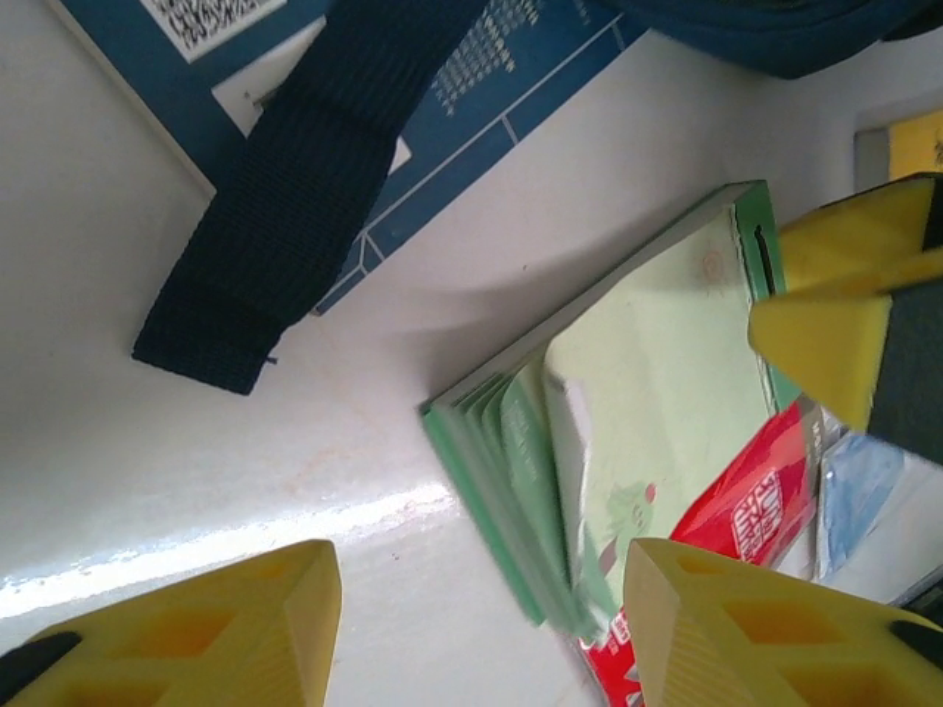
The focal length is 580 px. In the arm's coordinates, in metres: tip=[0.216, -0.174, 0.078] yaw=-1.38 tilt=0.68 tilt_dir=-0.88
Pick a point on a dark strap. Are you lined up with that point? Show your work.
Dark strap: at (270, 243)
Spot straight below the gripper: (337, 466)
Gap right in the image ≈ -0.017 m
Gap up in the image ≈ 0.053 m
Image right, in the arm's axes = (cos(yaw), sin(yaw)) = (cos(-1.38), sin(-1.38)) = (0.190, -0.982)
Image up, in the arm's axes = (-sin(yaw), cos(yaw)) = (0.982, 0.190)
Move = gap right * image right + gap up * image up = -0.017 * (0.190, -0.982) + 0.053 * (0.982, 0.190) = (0.049, 0.027) m
Goal = tip + move = (0.216, -0.174) + (0.049, 0.027) = (0.265, -0.147) m
Length of the move = sqrt(0.049^2 + 0.027^2) = 0.056 m
Lined up (within 0.02 m)? 0.056 >= 0.02, so no
